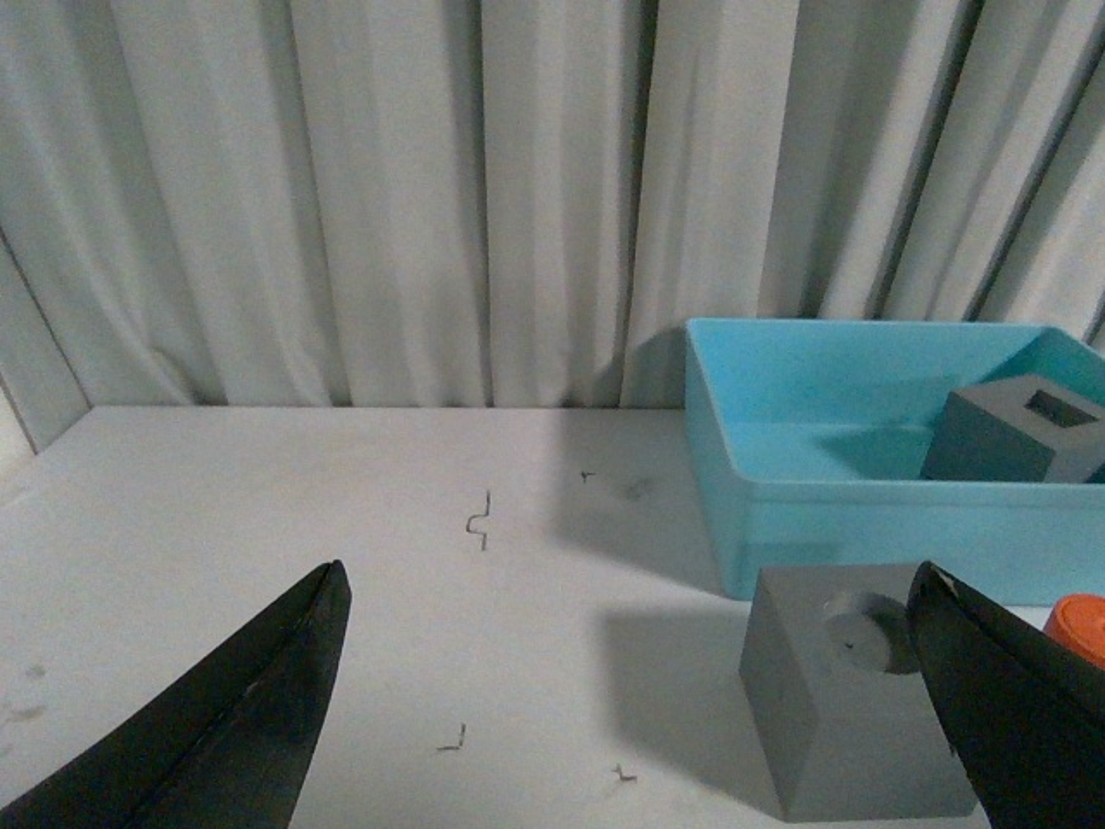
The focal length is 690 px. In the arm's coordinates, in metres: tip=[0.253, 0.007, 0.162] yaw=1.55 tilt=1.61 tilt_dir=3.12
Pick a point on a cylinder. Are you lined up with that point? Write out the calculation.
Cylinder: at (1081, 627)
Where the gripper would land if it went straight down: below the image
Gap right in the image ~ 0.246 m
Gap up in the image ~ 0.159 m
Image right, in the arm's axes = (cos(yaw), sin(yaw)) = (cos(1.55), sin(1.55)) = (0.021, 1.000)
Image up, in the arm's axes = (-sin(yaw), cos(yaw)) = (-1.000, 0.021)
Move = gap right * image right + gap up * image up = 0.246 * (0.021, 1.000) + 0.159 * (-1.000, 0.021) = (-0.154, 0.249) m
Target = tip + move = (0.253, 0.007) + (-0.154, 0.249) = (0.099, 0.256) m
Distance to move = sqrt((-0.154)**2 + 0.249**2) = 0.293 m
Lined up (within 0.02 m)? 0.293 >= 0.02, so no
